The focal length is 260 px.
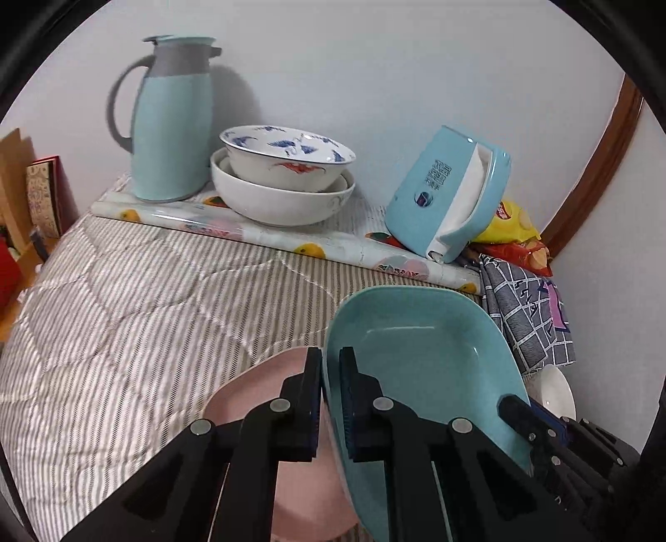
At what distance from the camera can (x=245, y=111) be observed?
325 mm

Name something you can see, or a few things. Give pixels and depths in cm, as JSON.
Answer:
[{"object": "thermos jug", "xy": [170, 121], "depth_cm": 21.8}]

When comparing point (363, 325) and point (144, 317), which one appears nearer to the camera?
point (363, 325)

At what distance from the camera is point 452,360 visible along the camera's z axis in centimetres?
16.8

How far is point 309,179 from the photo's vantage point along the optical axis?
0.860ft

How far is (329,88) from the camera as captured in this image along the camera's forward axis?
308 mm

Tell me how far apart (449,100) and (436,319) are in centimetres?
39.0

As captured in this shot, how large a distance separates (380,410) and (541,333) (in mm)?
440

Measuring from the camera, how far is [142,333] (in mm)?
190

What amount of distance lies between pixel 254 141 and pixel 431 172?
26.3 cm

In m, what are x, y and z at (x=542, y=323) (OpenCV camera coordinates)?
(0.383, 0.060, 0.339)

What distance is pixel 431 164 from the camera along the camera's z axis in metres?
0.31

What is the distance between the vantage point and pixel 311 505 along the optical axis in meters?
0.14

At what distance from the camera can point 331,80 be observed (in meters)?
0.30

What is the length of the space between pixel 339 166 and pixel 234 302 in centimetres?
19.0

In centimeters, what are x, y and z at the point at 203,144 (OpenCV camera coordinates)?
(-17.6, -20.4, 28.3)

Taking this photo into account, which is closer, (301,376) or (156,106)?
(301,376)

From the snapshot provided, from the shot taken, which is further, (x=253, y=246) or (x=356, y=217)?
(x=356, y=217)
